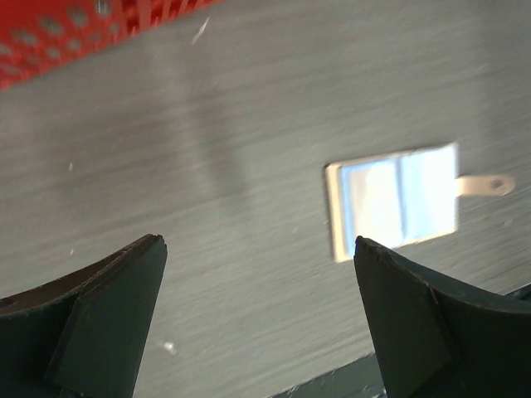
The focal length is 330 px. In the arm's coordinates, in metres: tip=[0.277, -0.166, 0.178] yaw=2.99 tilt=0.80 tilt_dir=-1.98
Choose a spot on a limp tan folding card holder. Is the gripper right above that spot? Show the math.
Limp tan folding card holder: pixel (395, 199)
Going straight down, the gripper lands at: (216, 201)
Error right in the picture ~ 0.192 m
Error up in the picture ~ -0.002 m
Picture right, in the arm's axes = (cos(yaw), sin(yaw)) = (cos(2.99), sin(2.99)) = (-0.989, 0.151)
Picture up, in the arm's axes = (-sin(yaw), cos(yaw)) = (-0.151, -0.989)
Move = error right * picture right + error up * picture up = 0.192 * (-0.989, 0.151) + (-0.002) * (-0.151, -0.989) = (-0.190, 0.031) m
Target = tip + move = (0.277, -0.166) + (-0.190, 0.031) = (0.087, -0.135) m
Length of the move = sqrt((-0.190)**2 + 0.031**2) = 0.193 m
Lined up (within 0.02 m)? 0.193 >= 0.02, so no
